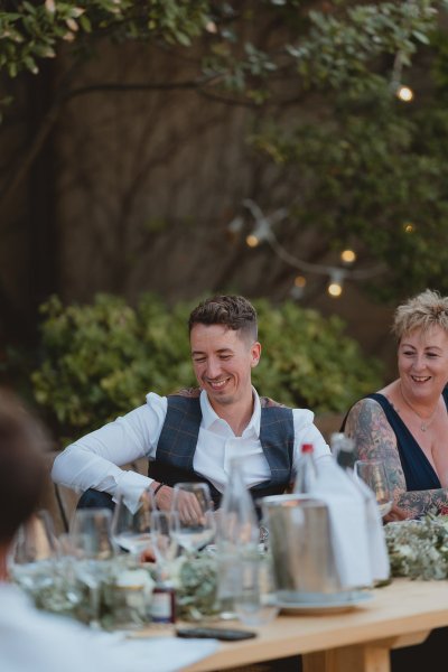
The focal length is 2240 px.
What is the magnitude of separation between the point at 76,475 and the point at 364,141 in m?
6.40

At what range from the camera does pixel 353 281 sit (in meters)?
15.2

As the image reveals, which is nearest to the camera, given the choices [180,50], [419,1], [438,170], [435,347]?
[435,347]

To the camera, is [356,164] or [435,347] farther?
[356,164]

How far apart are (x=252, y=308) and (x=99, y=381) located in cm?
454

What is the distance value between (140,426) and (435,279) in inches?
248

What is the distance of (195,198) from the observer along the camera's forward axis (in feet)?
51.2

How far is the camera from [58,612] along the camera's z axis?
432 cm

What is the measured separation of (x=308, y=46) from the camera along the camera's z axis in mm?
9904

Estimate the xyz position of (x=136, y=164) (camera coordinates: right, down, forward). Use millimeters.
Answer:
(-609, -1190, 15512)

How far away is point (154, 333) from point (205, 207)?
4280mm

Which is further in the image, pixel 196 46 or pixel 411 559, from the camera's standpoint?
pixel 196 46

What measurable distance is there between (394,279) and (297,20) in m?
1.71

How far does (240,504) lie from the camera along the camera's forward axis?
180 inches

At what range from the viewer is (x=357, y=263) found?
15.0 meters

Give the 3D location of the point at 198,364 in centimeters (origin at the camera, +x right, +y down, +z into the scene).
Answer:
(-8, 9, 669)

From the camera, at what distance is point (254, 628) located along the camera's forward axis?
437 centimetres

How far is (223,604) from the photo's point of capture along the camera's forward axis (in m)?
4.47

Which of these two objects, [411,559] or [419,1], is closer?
[411,559]

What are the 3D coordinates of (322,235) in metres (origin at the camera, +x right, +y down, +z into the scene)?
(0.66, -0.68, 15.11)

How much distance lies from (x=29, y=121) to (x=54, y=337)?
3.85 m

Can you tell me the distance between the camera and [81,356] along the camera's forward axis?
37.0 ft

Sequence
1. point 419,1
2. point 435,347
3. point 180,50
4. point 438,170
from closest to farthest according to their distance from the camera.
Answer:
1. point 435,347
2. point 419,1
3. point 438,170
4. point 180,50
